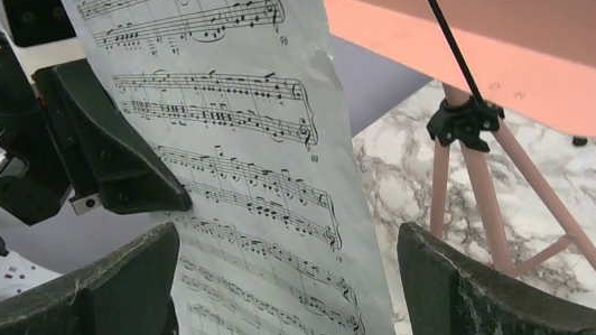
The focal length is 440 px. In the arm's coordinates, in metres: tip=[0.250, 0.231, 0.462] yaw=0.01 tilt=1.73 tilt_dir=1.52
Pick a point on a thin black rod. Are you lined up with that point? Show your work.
Thin black rod: at (464, 65)
Going straight down, the gripper lands at: (346, 319)
Error right in the image ≈ 0.079 m
Error up in the image ≈ 0.066 m
Image right, in the arm's axes = (cos(yaw), sin(yaw)) = (cos(0.01), sin(0.01)) = (1.000, 0.010)
Image up, in the arm's axes = (-sin(yaw), cos(yaw)) = (-0.010, 1.000)
Move = error right * image right + error up * image up = 0.079 * (1.000, 0.010) + 0.066 * (-0.010, 1.000) = (0.078, 0.067) m
Goal = tip + move = (0.250, 0.231) + (0.078, 0.067) = (0.328, 0.298) m
Length of the move = sqrt(0.078^2 + 0.067^2) = 0.103 m
Lined up (within 0.02 m)? 0.103 >= 0.02, so no
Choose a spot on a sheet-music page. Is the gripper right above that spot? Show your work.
Sheet-music page: at (193, 3)
Going straight down, the gripper lands at: (346, 319)
Error right in the image ≈ -0.011 m
Error up in the image ≈ 0.069 m
Image right, in the arm's axes = (cos(yaw), sin(yaw)) = (cos(0.01), sin(0.01)) = (1.000, 0.010)
Image up, in the arm's axes = (-sin(yaw), cos(yaw)) = (-0.010, 1.000)
Move = error right * image right + error up * image up = -0.011 * (1.000, 0.010) + 0.069 * (-0.010, 1.000) = (-0.012, 0.069) m
Goal = tip + move = (0.250, 0.231) + (-0.012, 0.069) = (0.238, 0.300) m
Length of the move = sqrt((-0.012)^2 + 0.069^2) = 0.070 m
Lined up (within 0.02 m)? 0.070 >= 0.02, so no
